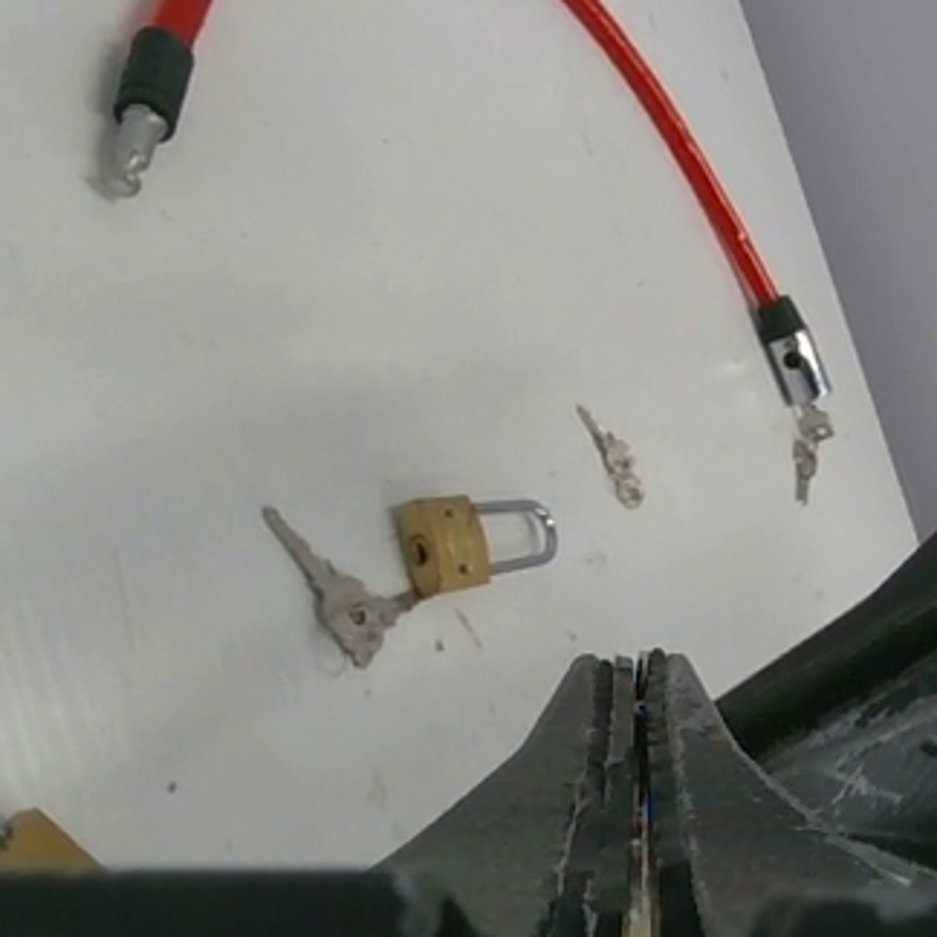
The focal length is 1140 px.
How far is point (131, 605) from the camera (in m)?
0.267
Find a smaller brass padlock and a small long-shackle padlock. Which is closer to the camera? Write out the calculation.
Smaller brass padlock: at (443, 530), depth ≈ 35.1 cm
Small long-shackle padlock: at (24, 843), depth ≈ 21.9 cm
Depths: 21.9 < 35.1
Closer: small long-shackle padlock
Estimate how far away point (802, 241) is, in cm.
74.6
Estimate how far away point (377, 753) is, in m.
0.321
